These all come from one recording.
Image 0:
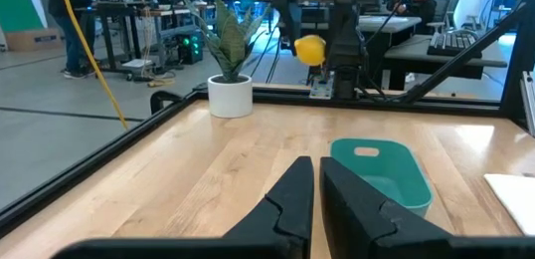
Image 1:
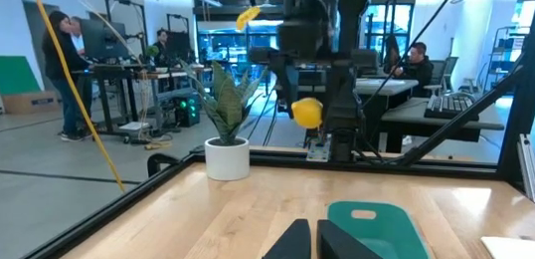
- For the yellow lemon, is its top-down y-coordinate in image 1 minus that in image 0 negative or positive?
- Positive.
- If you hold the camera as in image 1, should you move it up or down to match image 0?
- Down.
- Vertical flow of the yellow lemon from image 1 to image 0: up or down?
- Up.
